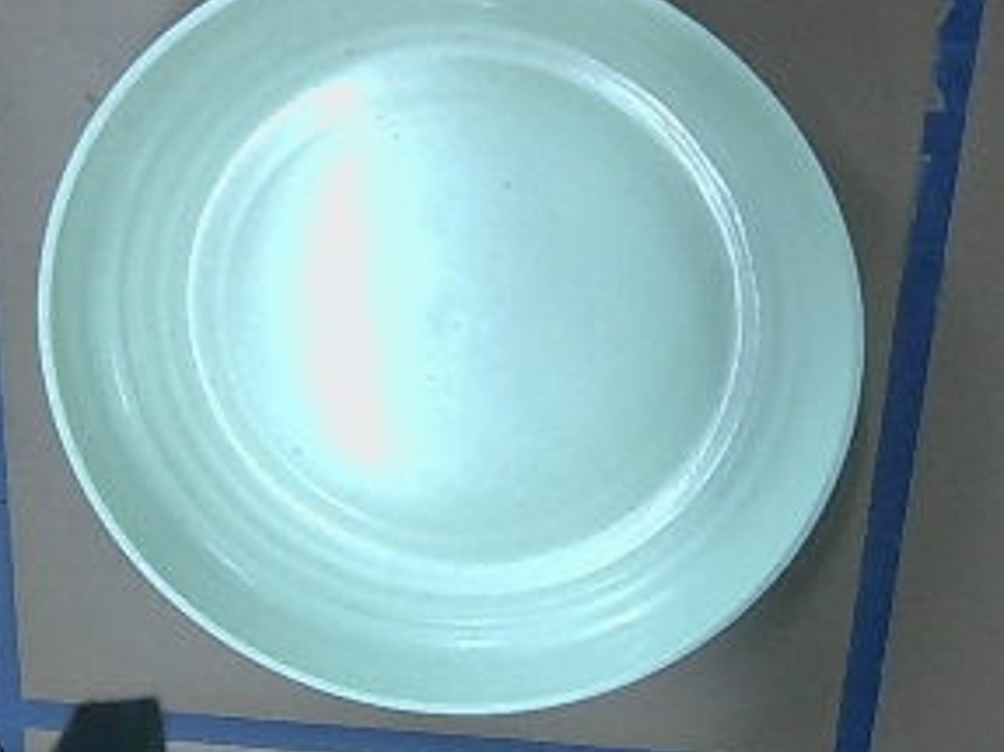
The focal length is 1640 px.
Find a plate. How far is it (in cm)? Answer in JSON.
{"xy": [453, 285], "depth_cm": 40.5}
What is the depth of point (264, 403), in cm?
41.8
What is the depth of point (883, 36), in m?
0.383
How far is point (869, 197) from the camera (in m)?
0.397
